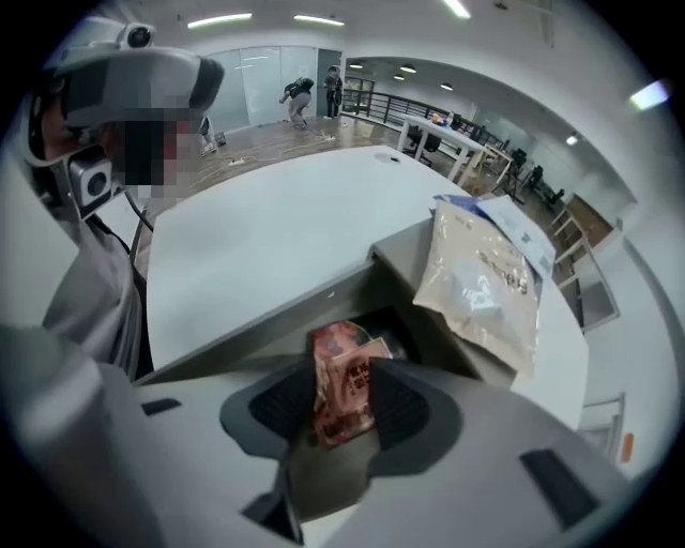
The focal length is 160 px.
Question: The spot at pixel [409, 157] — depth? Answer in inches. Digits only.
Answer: 14.0

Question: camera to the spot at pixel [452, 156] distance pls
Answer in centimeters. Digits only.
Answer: 277.4

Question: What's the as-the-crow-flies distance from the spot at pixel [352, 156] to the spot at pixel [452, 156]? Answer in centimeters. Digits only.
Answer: 428.9

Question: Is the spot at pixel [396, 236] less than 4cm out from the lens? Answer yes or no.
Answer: No.

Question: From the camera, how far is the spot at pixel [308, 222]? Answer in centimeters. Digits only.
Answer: 19.4

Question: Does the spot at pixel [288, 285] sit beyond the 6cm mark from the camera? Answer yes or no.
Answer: Yes.

